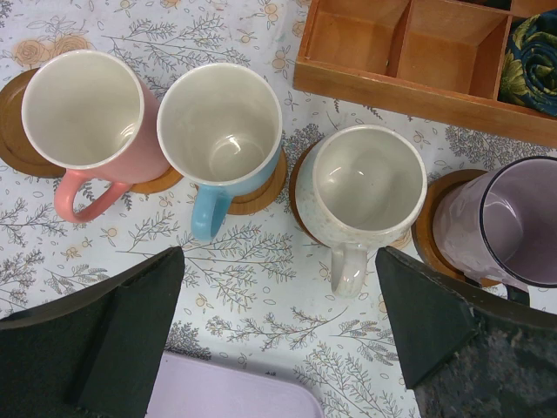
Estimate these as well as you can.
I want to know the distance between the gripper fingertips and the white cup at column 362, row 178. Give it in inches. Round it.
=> roughly 8 inches
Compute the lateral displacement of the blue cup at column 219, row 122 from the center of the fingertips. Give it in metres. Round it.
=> 0.05 metres to the left to line up with the blue cup at column 219, row 122.
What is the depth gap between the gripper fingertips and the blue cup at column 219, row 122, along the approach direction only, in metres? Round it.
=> The blue cup at column 219, row 122: 0.17 metres.
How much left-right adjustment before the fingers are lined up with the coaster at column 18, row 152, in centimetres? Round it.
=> Approximately 25 centimetres to the left.
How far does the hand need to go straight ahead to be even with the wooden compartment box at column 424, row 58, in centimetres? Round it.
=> It's 25 centimetres.
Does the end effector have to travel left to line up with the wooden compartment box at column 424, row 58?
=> nope
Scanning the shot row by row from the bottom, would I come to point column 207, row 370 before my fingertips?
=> Yep.
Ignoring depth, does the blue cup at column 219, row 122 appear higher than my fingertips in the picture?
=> Yep.
